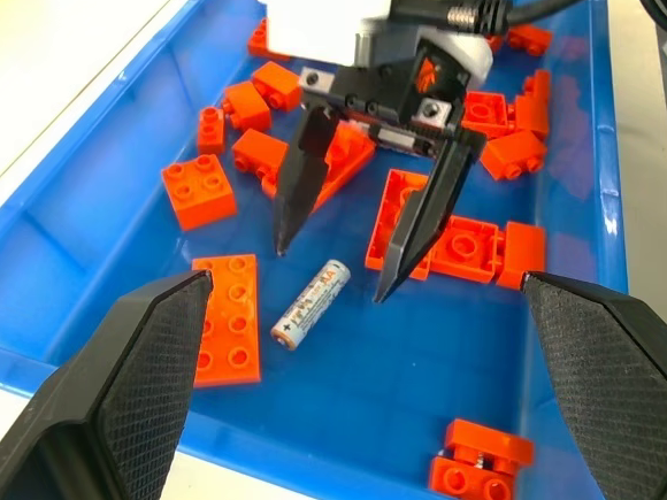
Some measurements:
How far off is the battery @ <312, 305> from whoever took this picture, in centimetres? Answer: 19.4 centimetres
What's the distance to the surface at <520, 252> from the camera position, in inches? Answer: 8.2 inches
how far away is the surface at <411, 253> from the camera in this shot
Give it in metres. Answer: 0.176 metres
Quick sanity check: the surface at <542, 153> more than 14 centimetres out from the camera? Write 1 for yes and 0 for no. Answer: 1
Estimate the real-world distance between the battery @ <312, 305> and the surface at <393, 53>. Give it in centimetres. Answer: 10.5 centimetres
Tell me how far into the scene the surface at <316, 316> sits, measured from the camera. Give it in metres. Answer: 0.196 metres
